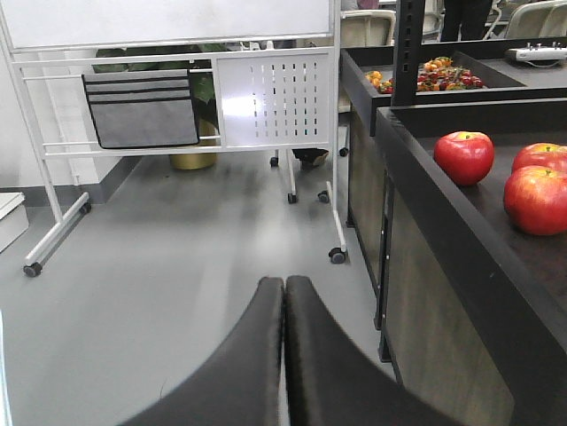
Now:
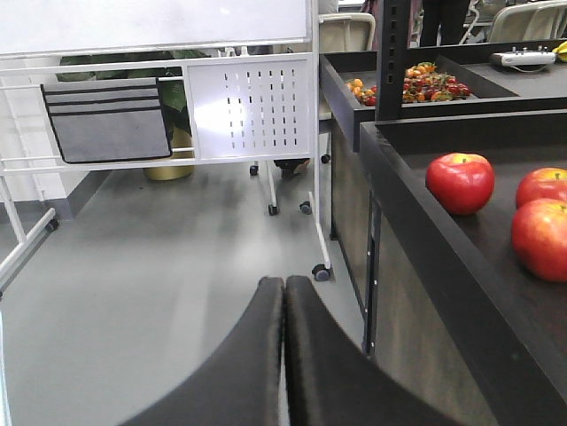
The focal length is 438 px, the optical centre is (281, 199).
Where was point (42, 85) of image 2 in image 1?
[83, 75]
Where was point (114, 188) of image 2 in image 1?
[142, 176]
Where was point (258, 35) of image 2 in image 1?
[283, 29]
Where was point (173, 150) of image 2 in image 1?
[200, 138]
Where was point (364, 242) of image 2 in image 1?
[378, 225]
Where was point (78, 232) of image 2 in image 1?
[109, 215]
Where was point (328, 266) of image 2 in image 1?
[344, 249]
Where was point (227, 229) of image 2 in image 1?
[248, 215]
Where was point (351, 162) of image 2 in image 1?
[368, 149]
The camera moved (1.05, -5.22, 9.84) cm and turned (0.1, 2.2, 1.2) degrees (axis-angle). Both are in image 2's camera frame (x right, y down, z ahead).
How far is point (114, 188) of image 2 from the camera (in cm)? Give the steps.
Match in image 1: (142, 176)
Lens distortion: small
Corrected for the turn = (142, 176) rotated by (-0.1, -2.2, -1.2) degrees = (123, 180)
Disparity in x = 123 - 114 = 9 px, too small to triangulate
Depth by eye ≈ 252.3 cm
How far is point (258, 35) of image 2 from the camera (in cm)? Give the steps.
Match in image 1: (283, 29)
Lens distortion: small
Corrected for the turn = (283, 29) rotated by (-0.1, -2.2, -1.2) degrees = (263, 30)
Disparity in x = 263 - 258 = 5 px, too small to triangulate
Depth by eye ≈ 150.1 cm
